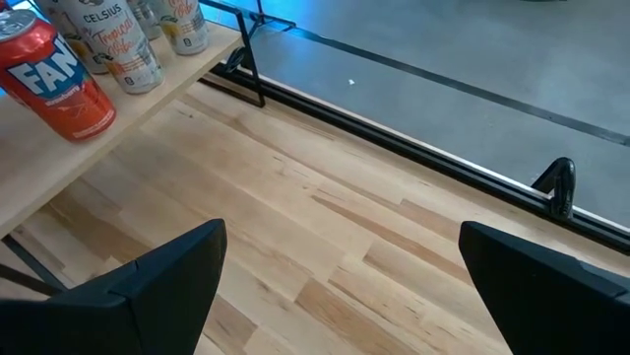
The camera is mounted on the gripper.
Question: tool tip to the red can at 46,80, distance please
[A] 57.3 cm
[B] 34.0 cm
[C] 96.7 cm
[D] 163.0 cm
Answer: B

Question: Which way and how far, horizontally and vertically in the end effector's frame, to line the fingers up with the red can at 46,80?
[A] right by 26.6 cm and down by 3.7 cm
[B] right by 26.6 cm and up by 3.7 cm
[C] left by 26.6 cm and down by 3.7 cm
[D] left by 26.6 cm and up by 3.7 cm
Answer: D

